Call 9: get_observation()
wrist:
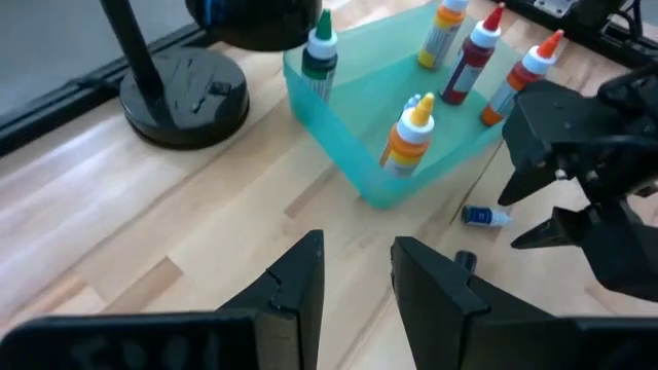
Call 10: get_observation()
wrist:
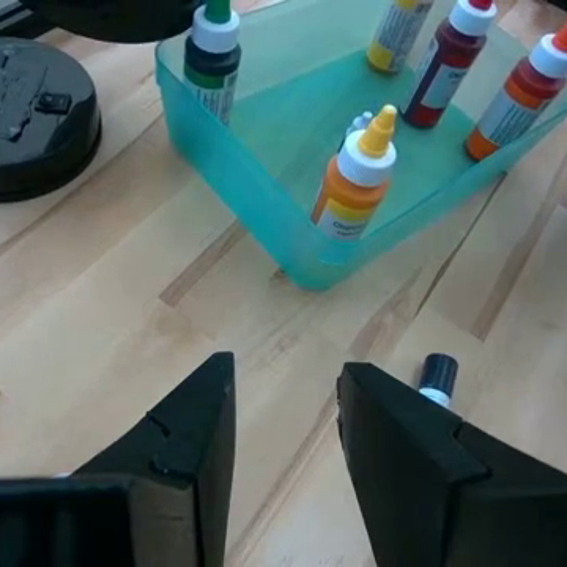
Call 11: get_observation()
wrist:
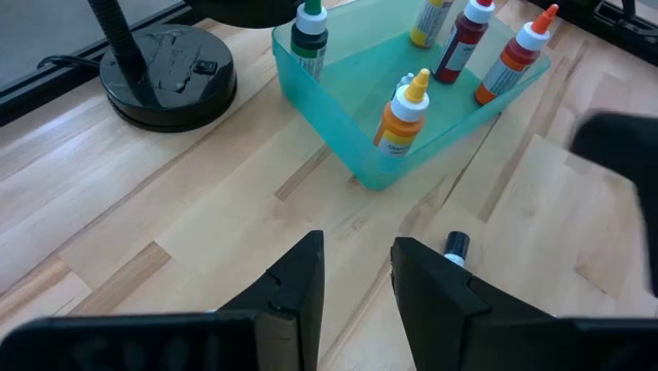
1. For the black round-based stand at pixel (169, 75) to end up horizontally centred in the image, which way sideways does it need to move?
right
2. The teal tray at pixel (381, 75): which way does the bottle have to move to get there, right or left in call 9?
left
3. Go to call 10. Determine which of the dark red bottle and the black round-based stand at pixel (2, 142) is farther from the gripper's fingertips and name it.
the dark red bottle
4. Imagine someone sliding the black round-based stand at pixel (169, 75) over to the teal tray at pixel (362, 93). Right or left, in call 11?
right
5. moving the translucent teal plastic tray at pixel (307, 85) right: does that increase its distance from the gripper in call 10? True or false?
true
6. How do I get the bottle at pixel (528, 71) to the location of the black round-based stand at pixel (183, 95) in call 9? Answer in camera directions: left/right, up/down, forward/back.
35.2 cm to the left / 2.7 cm down / 0.5 cm back
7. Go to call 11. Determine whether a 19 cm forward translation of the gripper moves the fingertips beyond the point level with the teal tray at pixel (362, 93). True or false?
false
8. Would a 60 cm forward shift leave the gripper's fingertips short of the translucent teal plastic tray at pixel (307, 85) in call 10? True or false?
false
